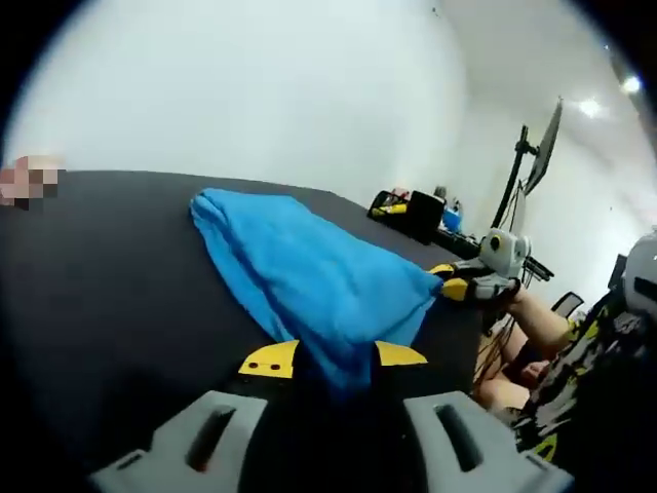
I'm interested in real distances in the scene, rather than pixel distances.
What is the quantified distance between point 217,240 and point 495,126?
2737 mm

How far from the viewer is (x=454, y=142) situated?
73.95 inches

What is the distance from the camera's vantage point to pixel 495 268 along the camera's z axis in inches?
11.02

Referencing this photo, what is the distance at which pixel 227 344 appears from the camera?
0.368 feet

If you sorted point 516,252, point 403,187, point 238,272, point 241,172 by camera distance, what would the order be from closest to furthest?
point 238,272
point 516,252
point 241,172
point 403,187

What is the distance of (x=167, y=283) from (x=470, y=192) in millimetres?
2539

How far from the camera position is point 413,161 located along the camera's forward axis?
138.3cm

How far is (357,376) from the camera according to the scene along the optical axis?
0.372ft

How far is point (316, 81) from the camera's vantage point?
23.15 inches

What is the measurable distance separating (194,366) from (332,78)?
0.864 m

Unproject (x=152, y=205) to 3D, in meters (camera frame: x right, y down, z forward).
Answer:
(-0.262, -0.060, 0.232)

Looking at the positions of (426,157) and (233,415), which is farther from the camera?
(426,157)

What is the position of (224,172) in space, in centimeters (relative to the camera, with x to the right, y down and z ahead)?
(-31.6, -22.0, 55.4)

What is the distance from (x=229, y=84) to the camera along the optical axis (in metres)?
0.414

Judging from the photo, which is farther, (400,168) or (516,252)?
(400,168)

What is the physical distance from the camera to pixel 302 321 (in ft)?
0.435

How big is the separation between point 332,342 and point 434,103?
1.744 meters

